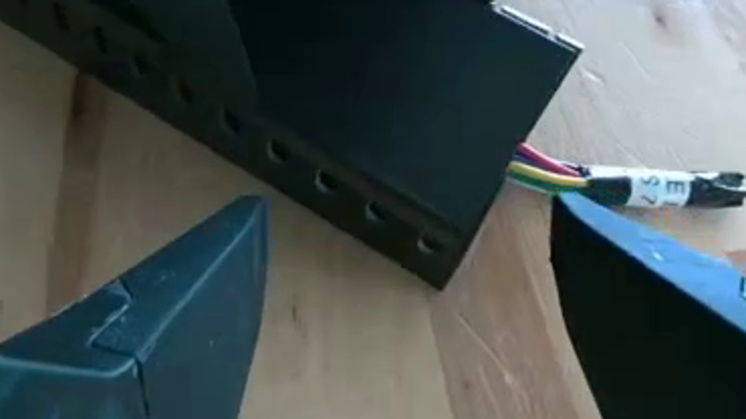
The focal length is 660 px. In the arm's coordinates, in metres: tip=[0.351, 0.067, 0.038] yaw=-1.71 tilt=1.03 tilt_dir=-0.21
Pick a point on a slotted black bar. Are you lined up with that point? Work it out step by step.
Slotted black bar: pixel (315, 55)
Where the gripper would land if lowered vertically: (370, 342)
Gap right in the picture ≈ -0.017 m
Gap up in the picture ≈ 0.045 m
Picture right, in the arm's axes = (cos(yaw), sin(yaw)) = (cos(-1.71), sin(-1.71)) = (-0.139, -0.990)
Picture up, in the arm's axes = (-sin(yaw), cos(yaw)) = (0.990, -0.139)
Move = gap right × picture right + gap up × picture up = -0.017 × (-0.139, -0.990) + 0.045 × (0.990, -0.139) = (0.047, 0.011) m
Goal = tip + move = (0.351, 0.067) + (0.047, 0.011) = (0.398, 0.078) m
Distance to move = √(0.047² + 0.011²) = 0.048 m
Lined up (within 0.02 m)? 0.048 ≥ 0.02, so no
